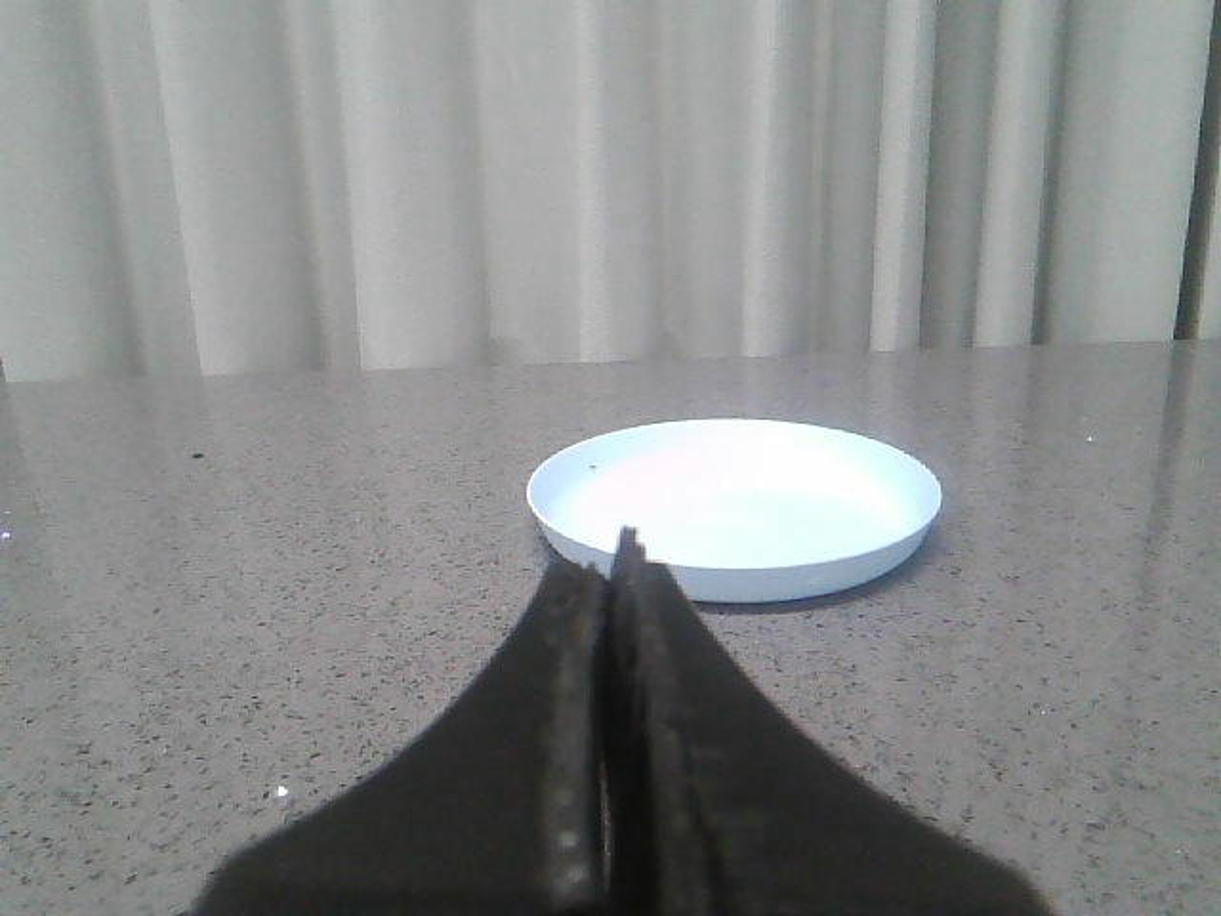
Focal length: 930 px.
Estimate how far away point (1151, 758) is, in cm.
26.0
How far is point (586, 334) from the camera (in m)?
0.750
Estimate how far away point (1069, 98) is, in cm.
73.7
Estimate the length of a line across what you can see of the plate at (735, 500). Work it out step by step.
Real size ≈ 17.4 cm
Opposite edges: (533, 511), (939, 511)
Size in pixels = 939 - 533 = 406 px
